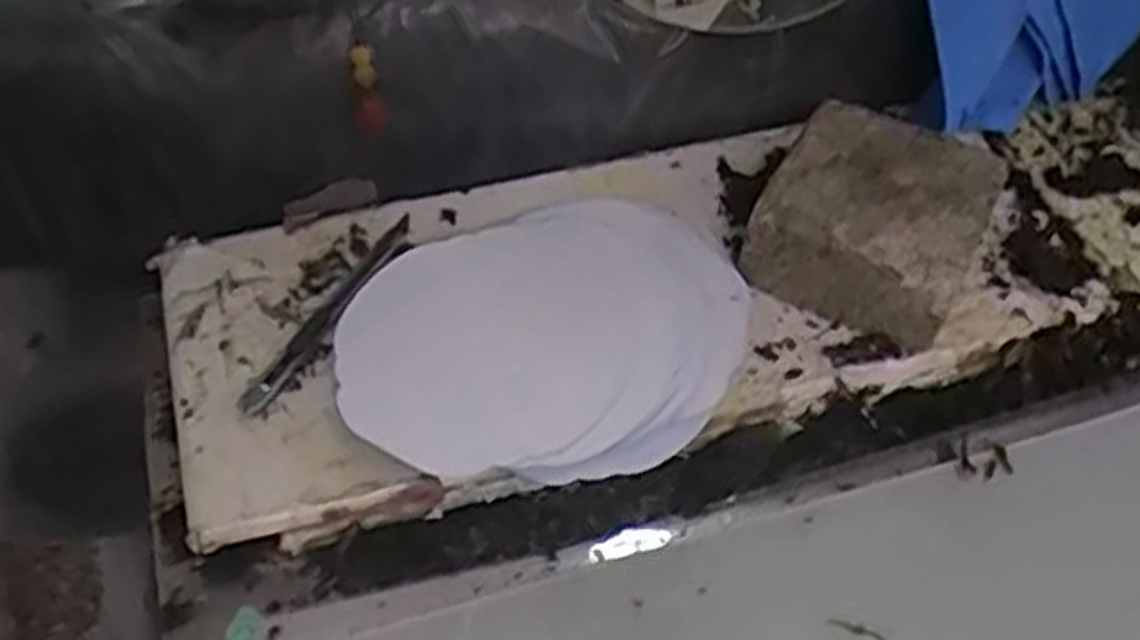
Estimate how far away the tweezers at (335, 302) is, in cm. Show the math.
Opposite edges: (409, 222), (244, 413)
Physical size across the line of sight ≈ 12.1 cm
Size in pixels = √((409 - 244)² + (413 - 222)²) = 252 px
Focal length ≈ 1110 px
Distance = focal length × physical size / size in pixels = 1110 × 12.1 / 252 = 53.3 cm
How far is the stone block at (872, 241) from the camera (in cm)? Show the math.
Opposite edges: (769, 179), (977, 260)
Physical size across the line of sight ≈ 10.9 cm
Size in pixels = √((977 - 769)² + (260 - 179)²) = 223 px
Distance = focal length × physical size / size in pixels = 1110 × 10.9 / 223 = 54.3 cm
